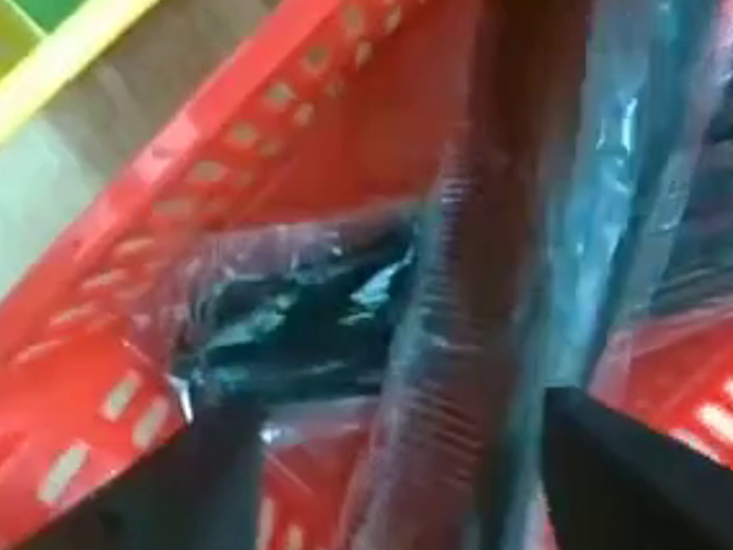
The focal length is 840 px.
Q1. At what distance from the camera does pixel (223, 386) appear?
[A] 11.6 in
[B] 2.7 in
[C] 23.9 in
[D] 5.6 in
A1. D

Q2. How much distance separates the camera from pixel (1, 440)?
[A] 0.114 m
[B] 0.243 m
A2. A

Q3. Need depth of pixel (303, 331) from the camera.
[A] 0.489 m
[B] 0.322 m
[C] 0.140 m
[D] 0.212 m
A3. C

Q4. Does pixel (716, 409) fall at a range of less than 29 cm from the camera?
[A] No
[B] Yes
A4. B

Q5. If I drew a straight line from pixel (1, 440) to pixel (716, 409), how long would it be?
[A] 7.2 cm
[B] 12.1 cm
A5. B

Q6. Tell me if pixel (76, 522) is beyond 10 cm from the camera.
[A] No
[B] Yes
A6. A

